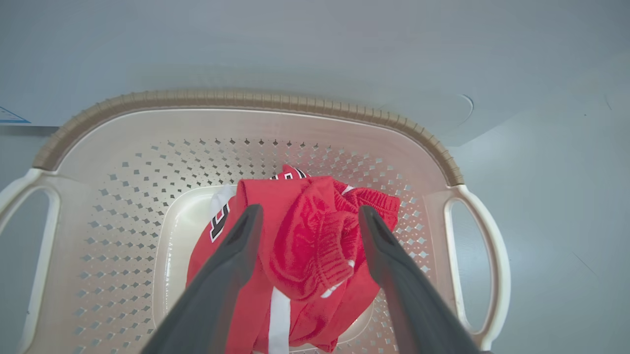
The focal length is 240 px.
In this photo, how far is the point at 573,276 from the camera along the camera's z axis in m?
0.353

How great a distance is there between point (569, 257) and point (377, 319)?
381mm

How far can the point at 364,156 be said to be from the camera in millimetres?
208

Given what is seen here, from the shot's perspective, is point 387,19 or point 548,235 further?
point 548,235

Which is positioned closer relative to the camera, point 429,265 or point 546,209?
point 429,265

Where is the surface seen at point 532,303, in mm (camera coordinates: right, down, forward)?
(306, 158, 327)

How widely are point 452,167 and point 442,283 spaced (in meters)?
0.074

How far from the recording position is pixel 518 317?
12.45 inches

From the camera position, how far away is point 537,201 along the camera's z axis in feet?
1.216

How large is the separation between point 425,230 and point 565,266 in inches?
14.76

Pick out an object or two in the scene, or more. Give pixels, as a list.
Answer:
- crumpled red jersey (315, 266)
- cream perforated basket (246, 98)

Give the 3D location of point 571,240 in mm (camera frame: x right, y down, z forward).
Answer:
(414, 79, 370)

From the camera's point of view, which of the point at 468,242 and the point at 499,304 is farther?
the point at 468,242

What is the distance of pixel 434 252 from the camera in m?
0.158

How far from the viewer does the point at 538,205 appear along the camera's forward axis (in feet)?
1.212

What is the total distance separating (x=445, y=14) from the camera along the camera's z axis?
0.171 m

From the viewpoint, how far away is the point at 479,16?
0.176m

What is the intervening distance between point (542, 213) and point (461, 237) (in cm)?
16.6
